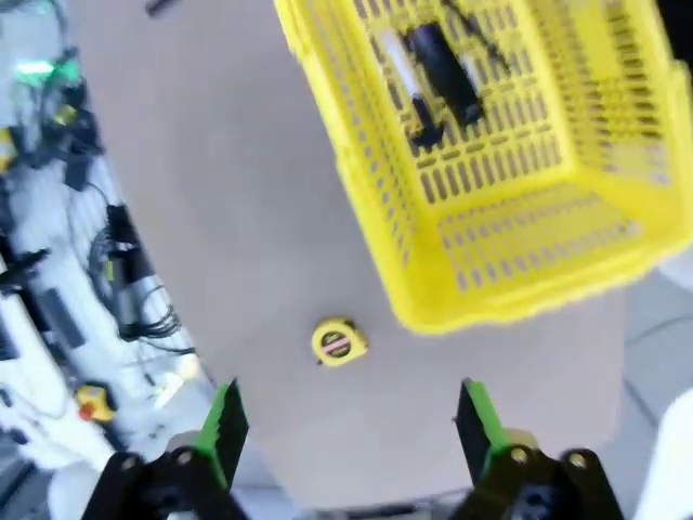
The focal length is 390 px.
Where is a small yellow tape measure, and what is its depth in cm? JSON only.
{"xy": [338, 341], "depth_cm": 42.5}
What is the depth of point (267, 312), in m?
0.448
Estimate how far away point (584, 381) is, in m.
0.432
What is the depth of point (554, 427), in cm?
45.6
